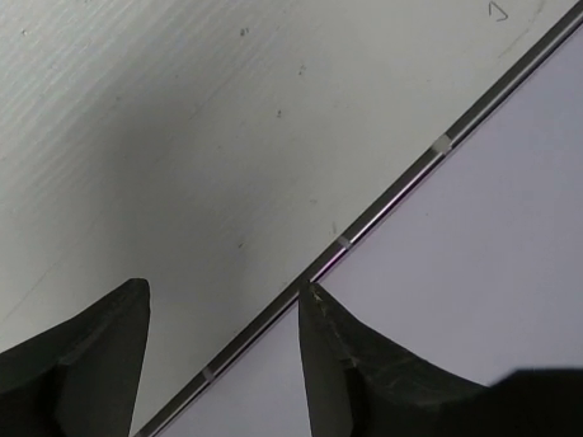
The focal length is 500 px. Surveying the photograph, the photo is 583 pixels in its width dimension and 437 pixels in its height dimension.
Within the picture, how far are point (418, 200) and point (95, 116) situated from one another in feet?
0.501

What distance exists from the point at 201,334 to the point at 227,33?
0.135 metres

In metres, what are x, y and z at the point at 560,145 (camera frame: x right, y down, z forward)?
(0.138, -0.037, 0.273)

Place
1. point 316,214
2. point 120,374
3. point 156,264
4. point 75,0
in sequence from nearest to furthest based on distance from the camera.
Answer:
point 120,374 < point 75,0 < point 156,264 < point 316,214

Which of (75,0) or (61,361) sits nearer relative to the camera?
(61,361)

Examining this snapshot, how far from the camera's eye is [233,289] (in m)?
0.231

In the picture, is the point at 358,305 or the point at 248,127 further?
the point at 358,305

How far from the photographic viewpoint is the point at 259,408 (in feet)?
0.885

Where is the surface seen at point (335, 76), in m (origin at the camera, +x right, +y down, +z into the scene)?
(0.018, -0.057, 0.207)

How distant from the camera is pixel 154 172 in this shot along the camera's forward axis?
0.630ft

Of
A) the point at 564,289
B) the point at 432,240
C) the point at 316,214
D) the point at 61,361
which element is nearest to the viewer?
the point at 61,361

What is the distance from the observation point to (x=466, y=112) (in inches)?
9.52

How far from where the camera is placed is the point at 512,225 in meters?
0.285

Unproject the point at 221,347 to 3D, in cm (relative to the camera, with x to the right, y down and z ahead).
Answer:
(-3.5, 6.4, 24.3)

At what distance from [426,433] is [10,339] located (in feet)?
0.655

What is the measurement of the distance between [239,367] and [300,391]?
4.5 cm

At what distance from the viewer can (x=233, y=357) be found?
0.248 m

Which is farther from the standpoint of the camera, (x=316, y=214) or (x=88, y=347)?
(x=316, y=214)

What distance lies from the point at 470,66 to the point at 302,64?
0.082 m

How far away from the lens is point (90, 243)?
19.3 cm

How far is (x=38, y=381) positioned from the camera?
7.0cm

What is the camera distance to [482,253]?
0.285m

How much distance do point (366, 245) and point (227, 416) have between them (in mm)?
118
